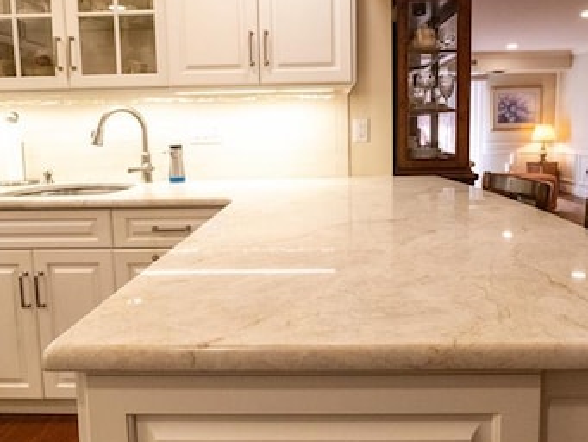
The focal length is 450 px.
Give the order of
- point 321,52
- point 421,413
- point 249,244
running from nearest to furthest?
point 421,413, point 249,244, point 321,52

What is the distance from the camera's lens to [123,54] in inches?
78.5

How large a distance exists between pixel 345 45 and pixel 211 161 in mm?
871

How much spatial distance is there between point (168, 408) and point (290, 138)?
1736 millimetres

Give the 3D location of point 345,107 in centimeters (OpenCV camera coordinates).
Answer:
(26, -57, 217)

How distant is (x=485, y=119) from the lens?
7.58 m

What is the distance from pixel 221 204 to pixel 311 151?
663mm

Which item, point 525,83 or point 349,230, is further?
point 525,83

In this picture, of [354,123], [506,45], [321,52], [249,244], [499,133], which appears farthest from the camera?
[499,133]

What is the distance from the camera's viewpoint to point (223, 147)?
87.9 inches

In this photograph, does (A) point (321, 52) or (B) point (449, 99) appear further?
(B) point (449, 99)

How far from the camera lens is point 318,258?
2.80 feet

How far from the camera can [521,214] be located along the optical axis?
1.18 meters

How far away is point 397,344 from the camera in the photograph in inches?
20.9

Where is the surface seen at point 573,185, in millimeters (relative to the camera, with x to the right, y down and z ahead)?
(4450, -585, 6927)

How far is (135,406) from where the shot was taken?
23.3 inches

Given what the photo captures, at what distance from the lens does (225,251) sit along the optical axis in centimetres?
91

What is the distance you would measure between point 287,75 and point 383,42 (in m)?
0.58

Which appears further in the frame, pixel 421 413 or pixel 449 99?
pixel 449 99

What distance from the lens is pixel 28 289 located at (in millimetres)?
1847

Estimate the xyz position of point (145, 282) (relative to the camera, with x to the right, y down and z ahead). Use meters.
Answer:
(-0.23, 0.09, 0.75)

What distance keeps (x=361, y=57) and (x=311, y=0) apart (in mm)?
435

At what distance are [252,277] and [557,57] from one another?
25.4 ft
